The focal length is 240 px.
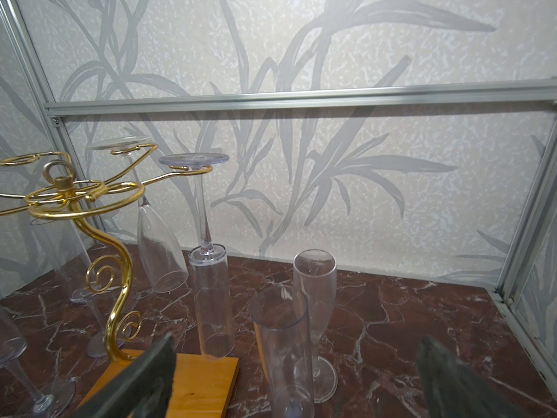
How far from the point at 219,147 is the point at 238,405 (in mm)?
510

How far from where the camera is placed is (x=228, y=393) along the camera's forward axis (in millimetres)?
354

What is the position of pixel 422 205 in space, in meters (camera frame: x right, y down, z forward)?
(0.333, -0.008, 0.527)

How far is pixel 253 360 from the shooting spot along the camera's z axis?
0.413 meters

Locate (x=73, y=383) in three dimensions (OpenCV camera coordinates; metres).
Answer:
(-0.336, 0.269, 0.413)

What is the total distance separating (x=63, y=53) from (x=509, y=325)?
1.183 m

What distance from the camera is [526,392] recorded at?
0.326 meters

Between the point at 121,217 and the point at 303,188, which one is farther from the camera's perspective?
the point at 121,217

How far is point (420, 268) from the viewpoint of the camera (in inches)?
22.92

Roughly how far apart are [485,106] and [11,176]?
3.680ft

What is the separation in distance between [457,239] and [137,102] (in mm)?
817

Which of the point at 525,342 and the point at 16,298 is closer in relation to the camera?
the point at 525,342

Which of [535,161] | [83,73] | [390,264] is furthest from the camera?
[83,73]

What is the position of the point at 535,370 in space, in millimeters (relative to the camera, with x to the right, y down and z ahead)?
(407, 238, 350)

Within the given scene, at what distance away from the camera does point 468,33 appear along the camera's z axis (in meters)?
0.397

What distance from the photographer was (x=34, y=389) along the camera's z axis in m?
0.376

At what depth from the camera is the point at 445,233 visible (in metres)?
0.534

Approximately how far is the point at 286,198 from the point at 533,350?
1.797 feet

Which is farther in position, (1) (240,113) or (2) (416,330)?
(1) (240,113)

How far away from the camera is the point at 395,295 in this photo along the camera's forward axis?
0.509 meters

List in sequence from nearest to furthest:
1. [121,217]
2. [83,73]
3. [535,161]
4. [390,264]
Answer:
1. [535,161]
2. [390,264]
3. [83,73]
4. [121,217]

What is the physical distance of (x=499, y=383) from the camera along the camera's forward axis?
1.115 ft

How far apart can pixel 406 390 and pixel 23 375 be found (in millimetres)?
556
